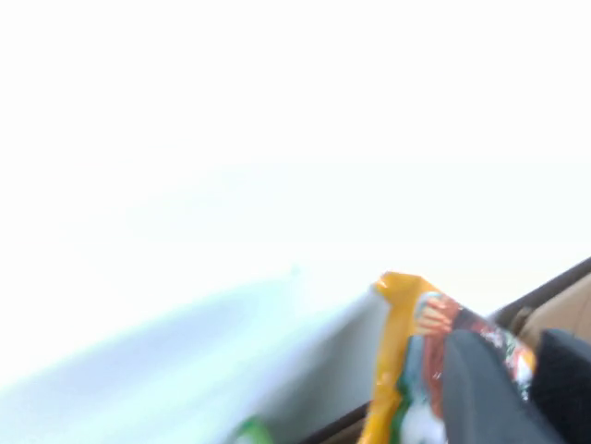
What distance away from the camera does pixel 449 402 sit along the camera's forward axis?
0.344 ft

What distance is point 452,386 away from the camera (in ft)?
0.341

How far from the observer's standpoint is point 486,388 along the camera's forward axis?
0.087 meters

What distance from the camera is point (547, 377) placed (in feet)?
0.356

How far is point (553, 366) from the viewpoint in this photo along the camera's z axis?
106 mm

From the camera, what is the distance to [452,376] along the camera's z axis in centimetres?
10.3

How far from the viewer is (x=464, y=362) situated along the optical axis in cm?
9.6

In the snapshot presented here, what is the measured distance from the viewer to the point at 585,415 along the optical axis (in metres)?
0.096
